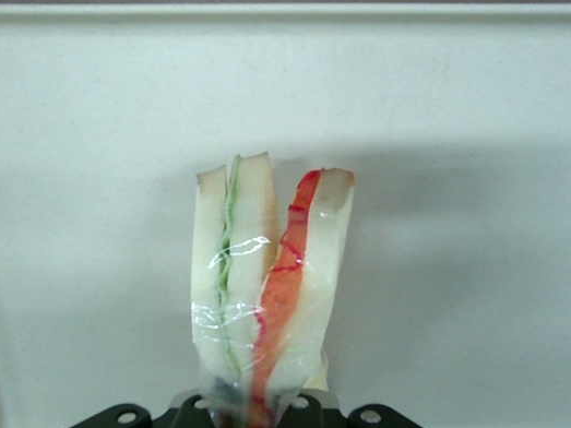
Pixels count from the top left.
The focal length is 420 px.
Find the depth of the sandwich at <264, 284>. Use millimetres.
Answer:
about 120 mm
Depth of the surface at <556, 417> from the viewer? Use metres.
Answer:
about 0.22 m
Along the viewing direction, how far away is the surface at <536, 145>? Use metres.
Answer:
about 0.18 m
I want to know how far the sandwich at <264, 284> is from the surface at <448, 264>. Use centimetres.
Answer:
about 11 cm
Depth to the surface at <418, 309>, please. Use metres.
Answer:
about 0.20 m
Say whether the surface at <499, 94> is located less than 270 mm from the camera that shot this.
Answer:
yes
